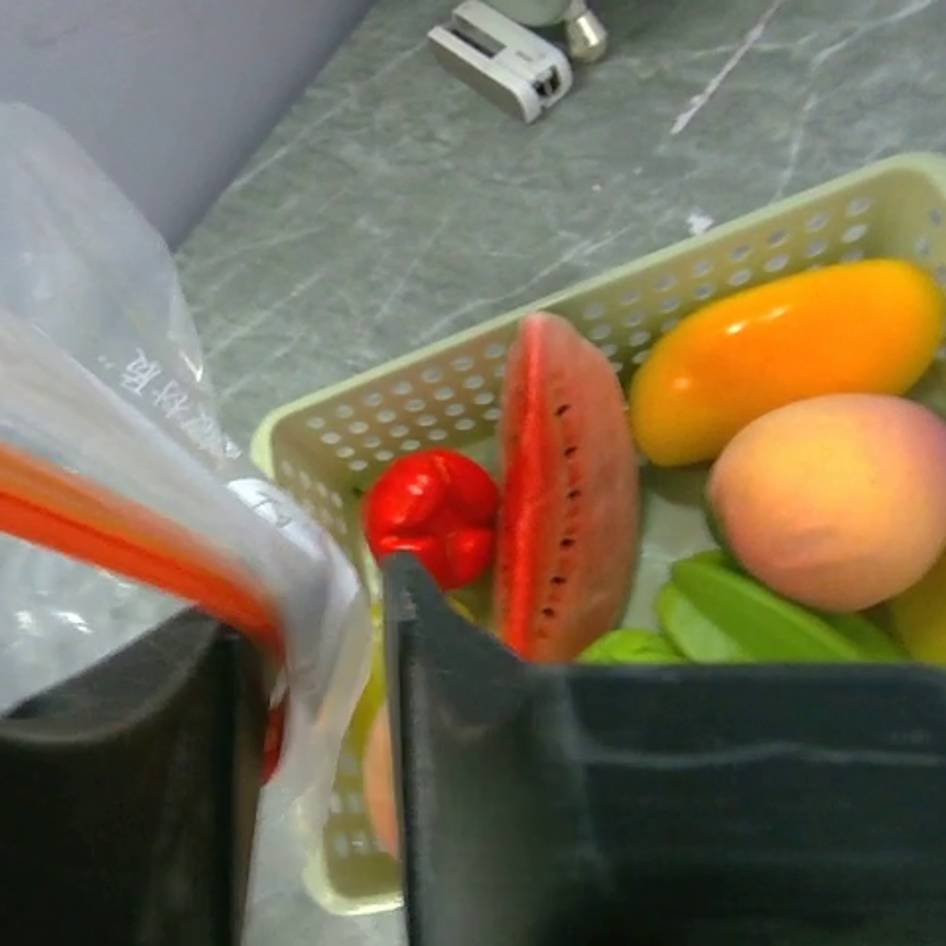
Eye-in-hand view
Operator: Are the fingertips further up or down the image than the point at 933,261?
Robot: Down
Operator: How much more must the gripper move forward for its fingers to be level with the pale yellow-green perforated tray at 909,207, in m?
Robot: 0.174m
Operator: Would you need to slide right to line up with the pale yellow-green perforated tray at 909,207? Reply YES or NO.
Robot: YES
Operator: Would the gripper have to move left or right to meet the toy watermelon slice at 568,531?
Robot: Right
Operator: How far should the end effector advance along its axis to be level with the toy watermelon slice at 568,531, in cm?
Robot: 9.6cm
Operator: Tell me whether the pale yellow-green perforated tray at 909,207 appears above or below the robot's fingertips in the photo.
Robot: Above
